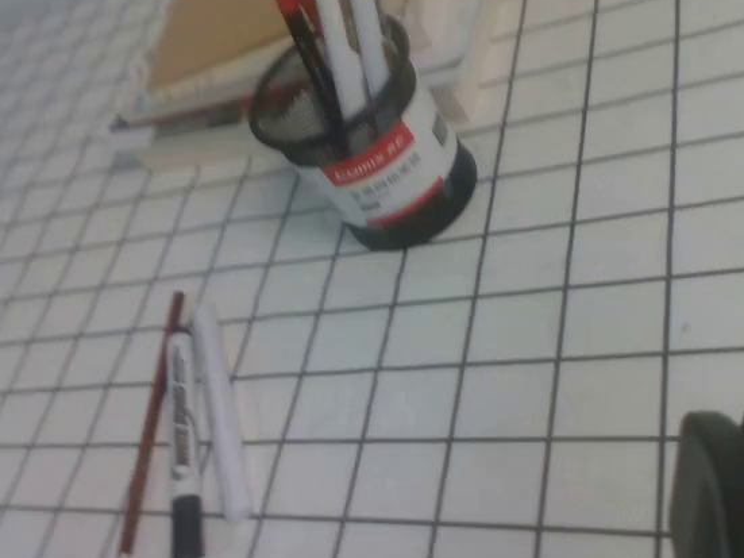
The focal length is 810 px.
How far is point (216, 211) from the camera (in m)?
0.557
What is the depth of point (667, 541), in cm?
31.6
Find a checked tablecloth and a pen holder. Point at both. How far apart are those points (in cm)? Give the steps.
Checked tablecloth: at (608, 319), depth ≈ 37.7 cm
Pen holder: at (369, 143), depth ≈ 39.4 cm
Offset in the image plane ≈ 14.0 cm
Depth offset = 39.4 − 37.7 = 1.7 cm
Straight-line distance = √(offset in the image plane² + depth offset²) = √(14.0² + 1.7²) = 14.1 cm
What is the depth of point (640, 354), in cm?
36.1
